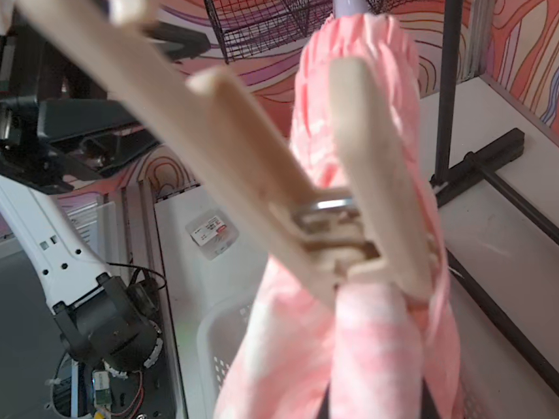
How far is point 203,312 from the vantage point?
68.6 centimetres

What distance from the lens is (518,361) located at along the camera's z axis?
0.539m

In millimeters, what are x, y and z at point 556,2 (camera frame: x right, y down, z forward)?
(478, -332, 645)

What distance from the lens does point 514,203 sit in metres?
0.664

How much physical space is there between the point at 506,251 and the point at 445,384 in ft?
2.045

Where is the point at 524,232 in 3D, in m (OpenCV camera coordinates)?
(0.383, 0.037, 0.635)

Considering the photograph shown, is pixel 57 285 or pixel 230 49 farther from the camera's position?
pixel 230 49

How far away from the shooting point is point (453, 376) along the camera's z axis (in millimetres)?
90

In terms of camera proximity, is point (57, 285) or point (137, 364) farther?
point (137, 364)

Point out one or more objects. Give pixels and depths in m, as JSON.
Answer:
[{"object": "pink cloth", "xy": [379, 363], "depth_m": 0.072}]

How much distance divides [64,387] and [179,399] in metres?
0.152

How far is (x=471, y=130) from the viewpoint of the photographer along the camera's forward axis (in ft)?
2.599

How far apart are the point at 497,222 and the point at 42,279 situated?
606 mm

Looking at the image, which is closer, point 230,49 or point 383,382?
point 383,382

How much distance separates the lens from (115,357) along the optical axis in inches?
24.34

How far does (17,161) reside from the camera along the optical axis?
0.257 metres

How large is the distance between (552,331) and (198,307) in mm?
491

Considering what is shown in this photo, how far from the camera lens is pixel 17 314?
753 mm
